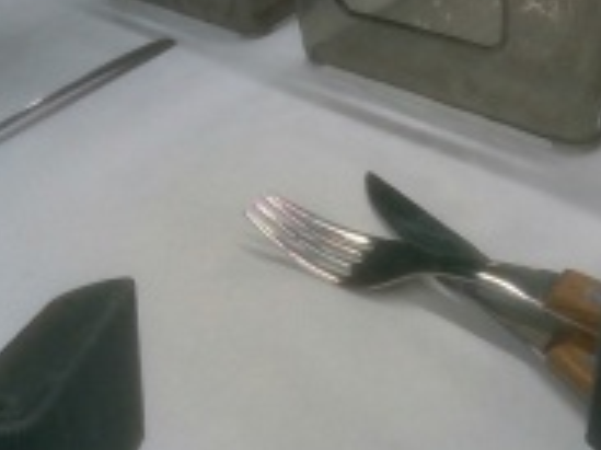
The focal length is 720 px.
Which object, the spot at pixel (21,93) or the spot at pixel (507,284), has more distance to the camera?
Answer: The spot at pixel (21,93) sits farther back.
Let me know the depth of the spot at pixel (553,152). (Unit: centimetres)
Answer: I'd estimate 26.0 centimeters.
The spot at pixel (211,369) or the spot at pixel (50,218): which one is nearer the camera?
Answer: Pretty sure it's the spot at pixel (211,369).
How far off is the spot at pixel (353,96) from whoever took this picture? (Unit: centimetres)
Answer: I'd estimate 31.5 centimeters.
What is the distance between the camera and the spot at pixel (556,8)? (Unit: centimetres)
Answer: It's roughly 23.0 centimeters from the lens.
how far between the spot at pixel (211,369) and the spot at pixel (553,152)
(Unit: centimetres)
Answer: Just about 14.5 centimeters.
